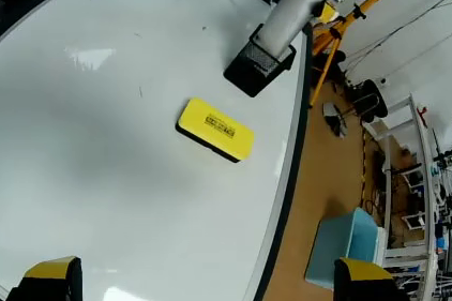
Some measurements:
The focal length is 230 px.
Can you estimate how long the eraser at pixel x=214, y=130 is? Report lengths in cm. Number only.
11.2
